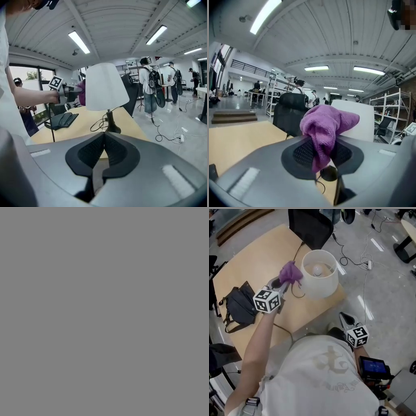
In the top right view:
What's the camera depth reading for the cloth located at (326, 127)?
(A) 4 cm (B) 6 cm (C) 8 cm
C
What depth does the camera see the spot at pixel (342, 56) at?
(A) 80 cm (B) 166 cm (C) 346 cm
B
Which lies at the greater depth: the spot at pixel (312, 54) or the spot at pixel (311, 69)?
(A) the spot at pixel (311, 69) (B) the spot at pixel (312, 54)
A
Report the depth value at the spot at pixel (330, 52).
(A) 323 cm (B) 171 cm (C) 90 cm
B
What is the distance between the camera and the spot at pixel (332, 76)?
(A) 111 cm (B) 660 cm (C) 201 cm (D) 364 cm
D
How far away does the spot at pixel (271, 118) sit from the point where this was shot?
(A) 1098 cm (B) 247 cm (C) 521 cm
B
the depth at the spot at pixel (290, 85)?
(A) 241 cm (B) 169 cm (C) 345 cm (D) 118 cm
C
